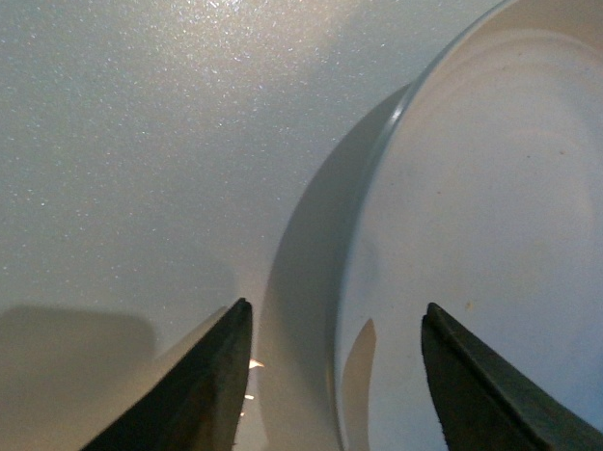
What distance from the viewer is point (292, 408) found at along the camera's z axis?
115 millimetres

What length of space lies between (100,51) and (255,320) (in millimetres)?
80

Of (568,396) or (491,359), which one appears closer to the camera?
(491,359)

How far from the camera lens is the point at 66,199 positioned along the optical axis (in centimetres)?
9.2

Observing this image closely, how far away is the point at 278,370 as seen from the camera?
0.373 feet

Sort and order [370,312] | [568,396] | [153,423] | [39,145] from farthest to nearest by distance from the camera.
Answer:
[568,396], [370,312], [39,145], [153,423]

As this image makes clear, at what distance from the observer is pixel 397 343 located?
120mm

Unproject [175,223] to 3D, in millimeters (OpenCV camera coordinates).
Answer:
(-34, -1, 102)

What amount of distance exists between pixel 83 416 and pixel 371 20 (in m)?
0.14

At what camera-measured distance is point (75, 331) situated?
9.5 cm

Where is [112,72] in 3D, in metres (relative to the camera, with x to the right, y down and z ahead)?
(-0.046, -0.037, 0.093)

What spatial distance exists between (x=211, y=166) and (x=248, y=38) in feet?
0.12

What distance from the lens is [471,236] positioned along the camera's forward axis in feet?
0.42

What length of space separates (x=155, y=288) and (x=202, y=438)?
1.79 inches

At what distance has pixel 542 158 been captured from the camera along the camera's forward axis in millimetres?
142

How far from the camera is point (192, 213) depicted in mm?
104

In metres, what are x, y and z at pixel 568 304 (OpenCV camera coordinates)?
(0.111, 0.033, 0.157)

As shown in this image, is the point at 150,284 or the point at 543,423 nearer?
the point at 543,423

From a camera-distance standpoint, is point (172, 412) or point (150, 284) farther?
point (150, 284)

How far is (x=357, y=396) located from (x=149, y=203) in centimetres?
8.2

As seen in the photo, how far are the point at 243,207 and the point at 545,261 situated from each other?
11.9cm

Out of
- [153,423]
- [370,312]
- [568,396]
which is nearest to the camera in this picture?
[153,423]

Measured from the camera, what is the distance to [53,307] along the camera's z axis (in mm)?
93
